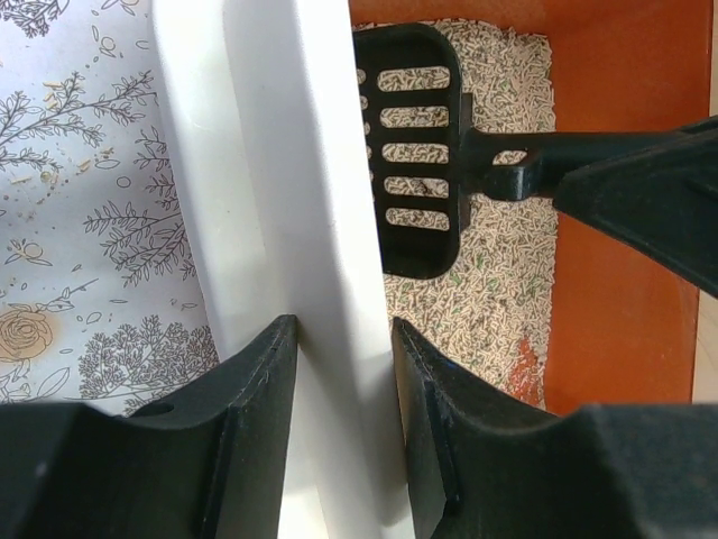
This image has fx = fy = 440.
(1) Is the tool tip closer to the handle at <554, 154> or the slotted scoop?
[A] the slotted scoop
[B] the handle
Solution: [A] the slotted scoop
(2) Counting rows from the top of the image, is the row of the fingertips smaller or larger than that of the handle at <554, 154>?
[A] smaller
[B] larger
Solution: [B] larger
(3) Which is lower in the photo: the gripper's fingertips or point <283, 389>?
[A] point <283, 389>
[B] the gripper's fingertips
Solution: [A] point <283, 389>
